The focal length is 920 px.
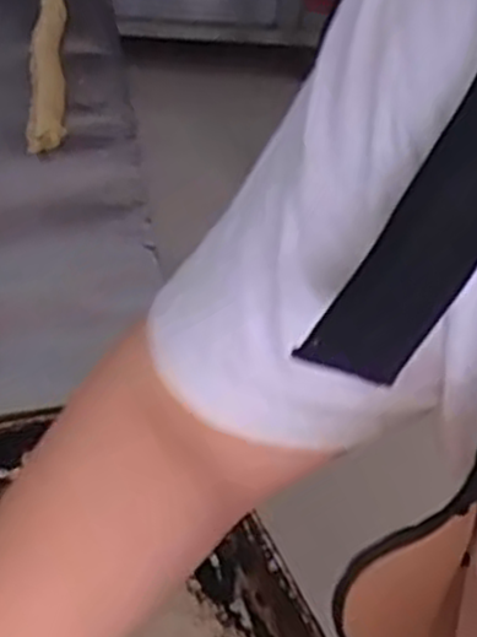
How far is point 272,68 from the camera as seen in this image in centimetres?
275.3

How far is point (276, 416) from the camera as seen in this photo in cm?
33.9

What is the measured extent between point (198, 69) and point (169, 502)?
8.110 ft

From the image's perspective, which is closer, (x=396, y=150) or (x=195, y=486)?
(x=396, y=150)

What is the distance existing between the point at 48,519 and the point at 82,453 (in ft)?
0.095

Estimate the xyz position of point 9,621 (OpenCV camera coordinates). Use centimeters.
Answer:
(-8.7, 11.4, 34.3)

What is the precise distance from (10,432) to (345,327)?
380 millimetres

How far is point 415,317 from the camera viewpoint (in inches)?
10.44

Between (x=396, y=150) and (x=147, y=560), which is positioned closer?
(x=396, y=150)

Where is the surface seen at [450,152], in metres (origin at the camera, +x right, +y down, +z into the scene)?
(0.054, -0.042, 0.243)

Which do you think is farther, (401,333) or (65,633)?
(65,633)

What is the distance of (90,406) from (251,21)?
2.648 metres

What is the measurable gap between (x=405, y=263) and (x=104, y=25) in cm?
123.2

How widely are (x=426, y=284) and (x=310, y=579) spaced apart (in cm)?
28.5

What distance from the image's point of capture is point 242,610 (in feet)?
1.844

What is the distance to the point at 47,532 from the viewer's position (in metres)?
0.350

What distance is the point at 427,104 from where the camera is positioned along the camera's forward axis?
0.808 ft

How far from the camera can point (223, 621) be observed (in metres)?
0.556

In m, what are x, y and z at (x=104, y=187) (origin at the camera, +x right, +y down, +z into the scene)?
(-0.157, -0.154, 1.072)

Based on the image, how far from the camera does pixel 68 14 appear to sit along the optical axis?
4.504 feet

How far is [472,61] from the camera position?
0.237 meters
